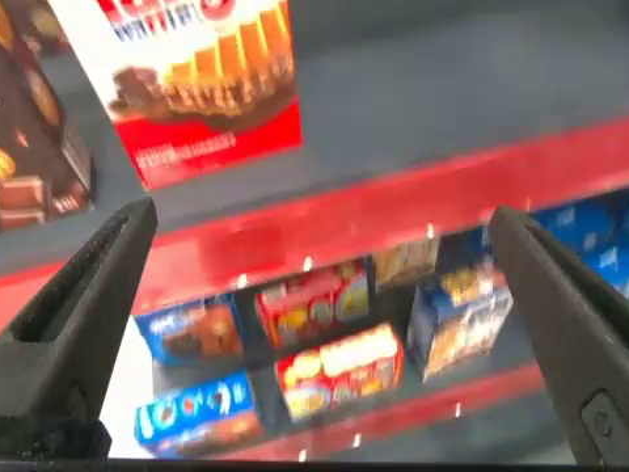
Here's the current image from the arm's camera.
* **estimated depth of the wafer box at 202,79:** 9.5 inches
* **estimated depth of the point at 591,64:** 13.3 inches
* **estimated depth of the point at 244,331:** 25.0 inches
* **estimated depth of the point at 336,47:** 14.2 inches
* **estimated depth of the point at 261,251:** 9.8 inches
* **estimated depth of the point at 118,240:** 3.9 inches
